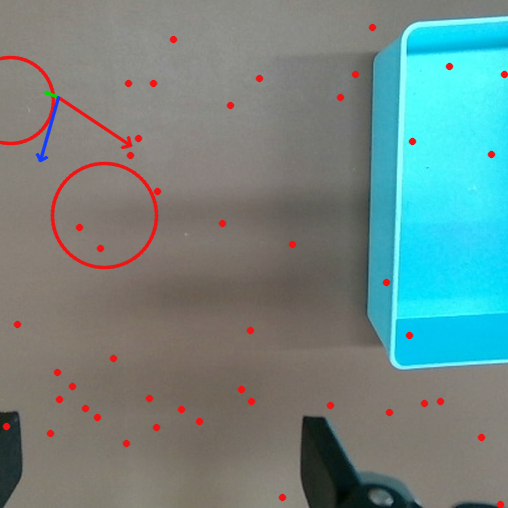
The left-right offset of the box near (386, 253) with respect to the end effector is 20.2 cm right.
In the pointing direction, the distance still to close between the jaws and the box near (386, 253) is 31.5 cm.
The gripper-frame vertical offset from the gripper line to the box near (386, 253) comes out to 2.5 cm up.
